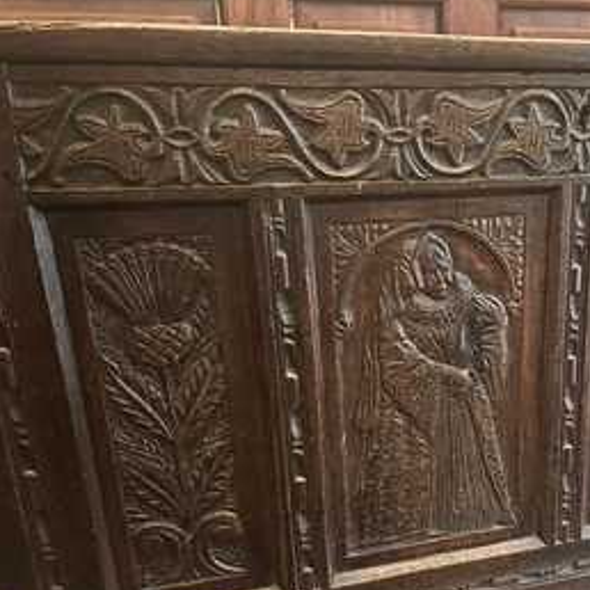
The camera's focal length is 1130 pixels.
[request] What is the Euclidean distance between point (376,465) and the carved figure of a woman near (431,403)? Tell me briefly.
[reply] They're about 8.5 cm apart.
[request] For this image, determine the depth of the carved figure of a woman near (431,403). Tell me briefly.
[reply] Its depth is about 114.5 cm.
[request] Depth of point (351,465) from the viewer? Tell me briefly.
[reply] Looks like 114.5 cm.
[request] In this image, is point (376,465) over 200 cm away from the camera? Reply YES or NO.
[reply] NO.
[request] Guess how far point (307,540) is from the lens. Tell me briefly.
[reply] Somewhere near 114.4 cm.
